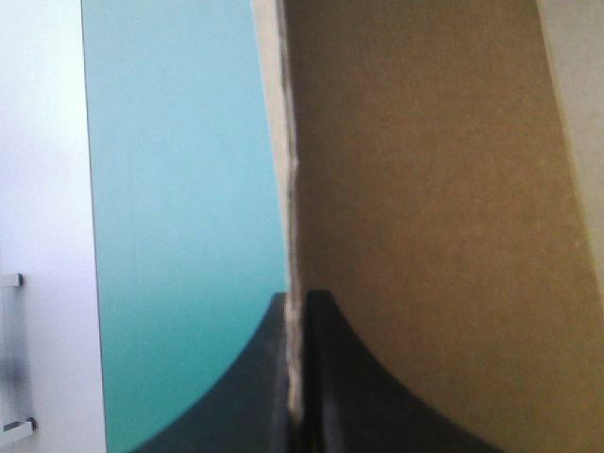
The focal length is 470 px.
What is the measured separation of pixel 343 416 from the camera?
0.218ft

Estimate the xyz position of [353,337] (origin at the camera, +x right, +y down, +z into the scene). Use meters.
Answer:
(0.011, 0.026, 0.092)

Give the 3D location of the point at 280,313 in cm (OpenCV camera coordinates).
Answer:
(-0.4, 2.4, 10.2)

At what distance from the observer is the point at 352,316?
164mm

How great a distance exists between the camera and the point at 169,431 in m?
0.064

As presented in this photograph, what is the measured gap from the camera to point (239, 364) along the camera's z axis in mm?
84

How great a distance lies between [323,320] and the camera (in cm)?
9.9

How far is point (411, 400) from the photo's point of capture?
71 millimetres

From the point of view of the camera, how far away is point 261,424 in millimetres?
65

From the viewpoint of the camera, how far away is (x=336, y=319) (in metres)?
0.099

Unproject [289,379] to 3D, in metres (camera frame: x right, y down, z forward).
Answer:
(-0.002, 0.030, 0.081)

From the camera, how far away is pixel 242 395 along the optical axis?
74 millimetres
